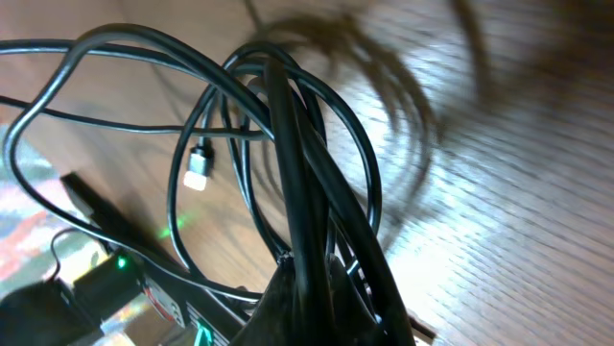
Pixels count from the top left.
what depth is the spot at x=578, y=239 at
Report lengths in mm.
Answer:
Approximately 96 millimetres.
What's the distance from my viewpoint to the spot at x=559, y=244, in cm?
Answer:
Approximately 10.1 centimetres.
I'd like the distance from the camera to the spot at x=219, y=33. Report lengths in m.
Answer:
Approximately 0.148 metres.
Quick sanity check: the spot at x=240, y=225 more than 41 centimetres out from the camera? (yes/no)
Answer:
No.
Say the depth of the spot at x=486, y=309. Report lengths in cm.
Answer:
Approximately 13.1 centimetres.
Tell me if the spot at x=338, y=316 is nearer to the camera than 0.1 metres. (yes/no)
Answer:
Yes.
